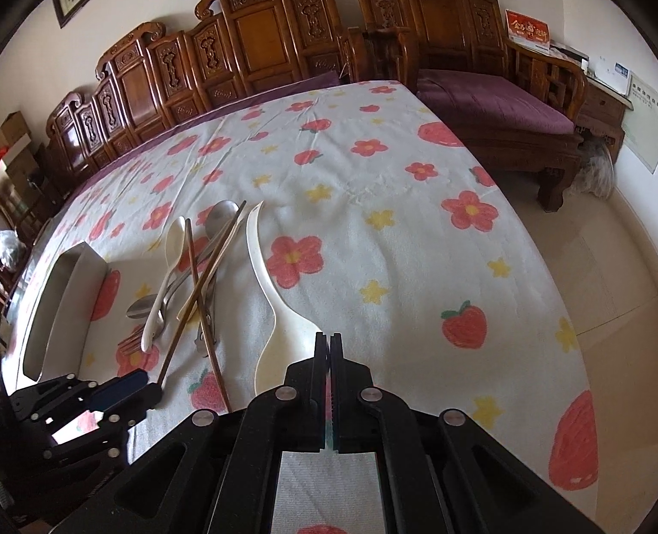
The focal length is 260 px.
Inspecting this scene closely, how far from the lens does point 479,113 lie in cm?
54.9

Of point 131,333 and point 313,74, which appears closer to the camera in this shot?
point 131,333

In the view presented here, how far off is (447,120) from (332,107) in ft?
1.20

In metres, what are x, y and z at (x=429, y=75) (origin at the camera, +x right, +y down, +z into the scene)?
(0.367, -0.704, 0.729)

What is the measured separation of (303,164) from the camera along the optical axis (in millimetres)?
307

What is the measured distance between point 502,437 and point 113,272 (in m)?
0.45

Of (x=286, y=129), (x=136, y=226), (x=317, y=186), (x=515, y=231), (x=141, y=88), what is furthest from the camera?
(x=141, y=88)

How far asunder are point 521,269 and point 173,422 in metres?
0.30

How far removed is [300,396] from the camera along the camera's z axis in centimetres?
7.7

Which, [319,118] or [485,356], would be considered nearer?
[485,356]

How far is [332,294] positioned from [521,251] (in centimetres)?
16.7

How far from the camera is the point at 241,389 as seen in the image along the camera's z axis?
0.536ft

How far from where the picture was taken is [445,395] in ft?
0.45

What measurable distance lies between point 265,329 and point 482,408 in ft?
0.53

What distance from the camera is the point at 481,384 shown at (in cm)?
13.6

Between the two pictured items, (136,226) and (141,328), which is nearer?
(141,328)

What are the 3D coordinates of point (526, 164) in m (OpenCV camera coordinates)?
(0.645, -0.345, 0.640)

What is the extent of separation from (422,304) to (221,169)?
329 mm

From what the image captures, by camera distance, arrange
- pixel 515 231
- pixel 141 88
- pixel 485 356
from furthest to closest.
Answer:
pixel 141 88 > pixel 515 231 > pixel 485 356

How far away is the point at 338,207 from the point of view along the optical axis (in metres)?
0.25

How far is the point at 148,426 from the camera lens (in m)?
0.15

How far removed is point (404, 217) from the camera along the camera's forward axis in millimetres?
227

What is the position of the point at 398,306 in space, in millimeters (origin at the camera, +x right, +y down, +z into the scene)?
(49, 27, 180)
